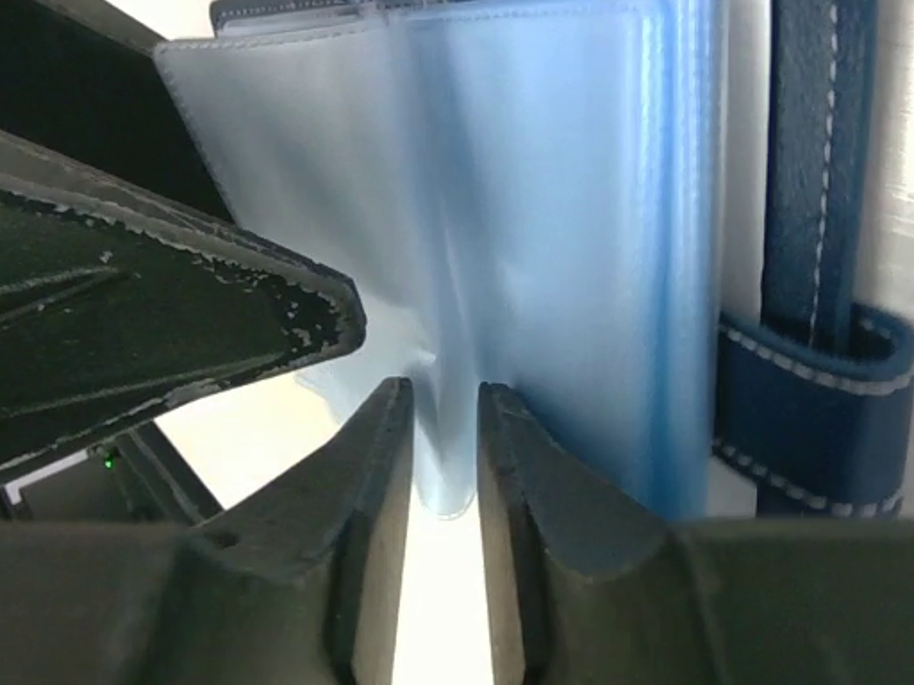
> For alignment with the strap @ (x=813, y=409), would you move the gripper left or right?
right
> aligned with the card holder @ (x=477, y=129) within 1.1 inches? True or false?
false
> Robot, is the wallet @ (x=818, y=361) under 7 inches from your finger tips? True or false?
true
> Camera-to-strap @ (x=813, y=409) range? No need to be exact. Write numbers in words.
four inches
